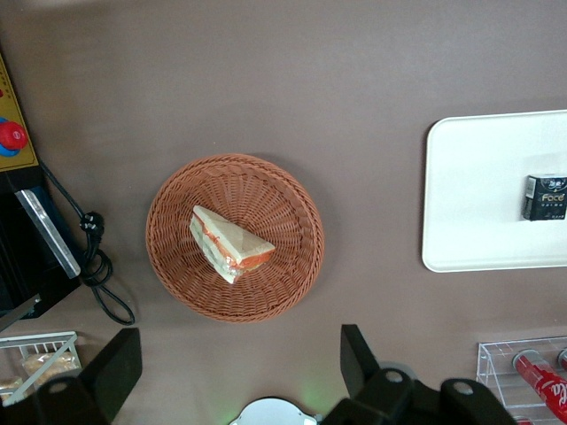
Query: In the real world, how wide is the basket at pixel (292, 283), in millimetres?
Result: 290 millimetres
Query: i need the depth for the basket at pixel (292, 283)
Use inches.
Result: 23.4 inches
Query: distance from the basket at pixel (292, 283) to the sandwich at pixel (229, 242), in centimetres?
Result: 15.1 centimetres
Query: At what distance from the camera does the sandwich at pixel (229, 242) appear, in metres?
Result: 0.507 metres
